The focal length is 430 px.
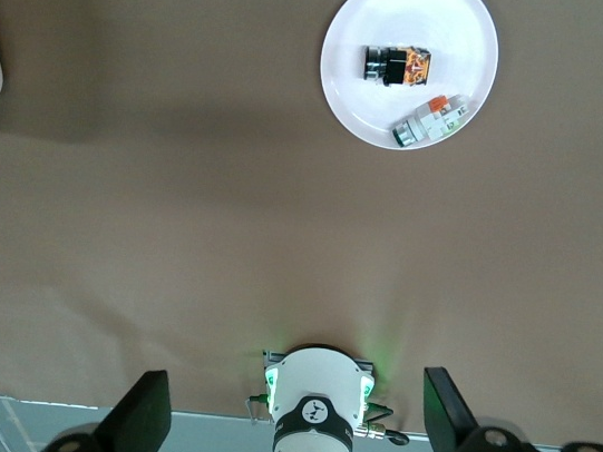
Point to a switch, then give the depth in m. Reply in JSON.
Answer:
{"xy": [430, 121], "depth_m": 0.454}

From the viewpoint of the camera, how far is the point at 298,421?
2.039 ft

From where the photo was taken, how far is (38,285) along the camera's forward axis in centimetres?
71.4

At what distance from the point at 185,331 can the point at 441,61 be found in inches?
22.38

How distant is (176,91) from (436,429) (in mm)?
473

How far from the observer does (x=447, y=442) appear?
0.118 m

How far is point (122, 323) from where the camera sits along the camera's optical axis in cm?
74.2

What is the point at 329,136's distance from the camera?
51.4 cm

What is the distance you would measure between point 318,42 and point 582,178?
355 mm

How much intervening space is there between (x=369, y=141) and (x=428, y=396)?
38.8 centimetres

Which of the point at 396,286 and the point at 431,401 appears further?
the point at 396,286

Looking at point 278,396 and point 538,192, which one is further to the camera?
point 278,396

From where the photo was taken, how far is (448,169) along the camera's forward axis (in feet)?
1.701

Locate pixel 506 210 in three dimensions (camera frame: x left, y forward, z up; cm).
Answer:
(-26.4, 54.0, 1.9)

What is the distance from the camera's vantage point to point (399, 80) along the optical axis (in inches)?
17.25

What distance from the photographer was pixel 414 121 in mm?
469

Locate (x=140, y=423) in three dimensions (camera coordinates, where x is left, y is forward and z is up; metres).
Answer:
(0.047, 0.129, -0.058)

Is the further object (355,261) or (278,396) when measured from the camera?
(278,396)
